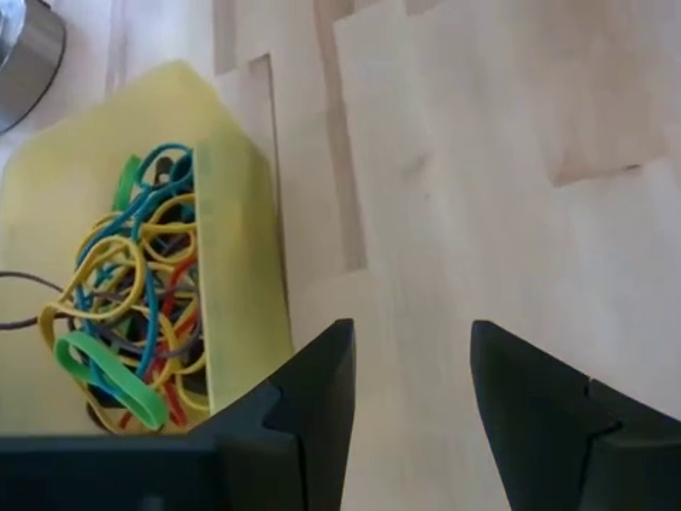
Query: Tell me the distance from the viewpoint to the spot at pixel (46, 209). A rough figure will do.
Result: The depth is 0.26 meters.
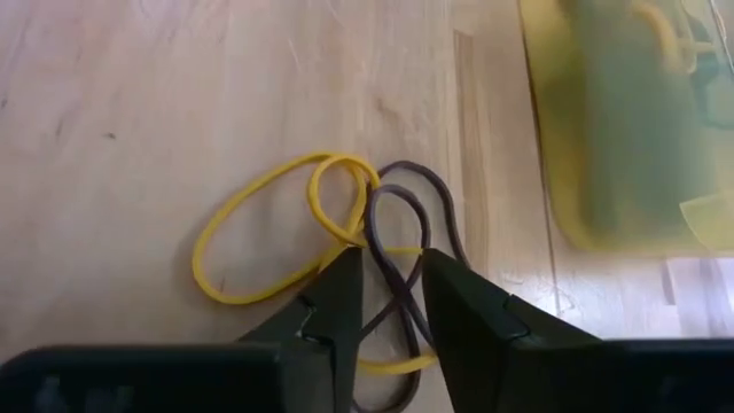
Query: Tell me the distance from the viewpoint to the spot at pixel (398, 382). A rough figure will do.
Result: The depth is 0.11 meters.
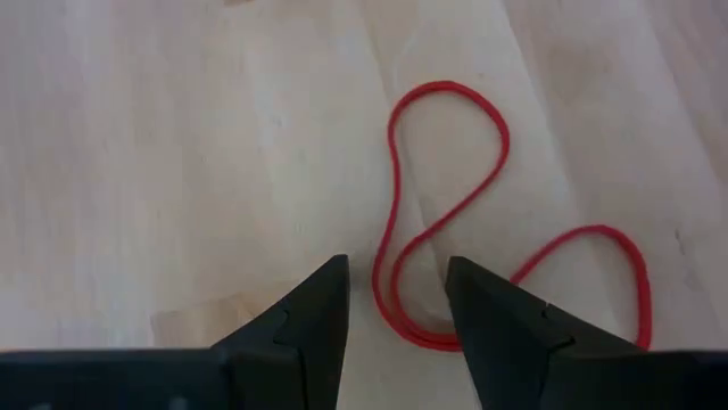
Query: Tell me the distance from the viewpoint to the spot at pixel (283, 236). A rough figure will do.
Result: The depth is 0.11 meters.
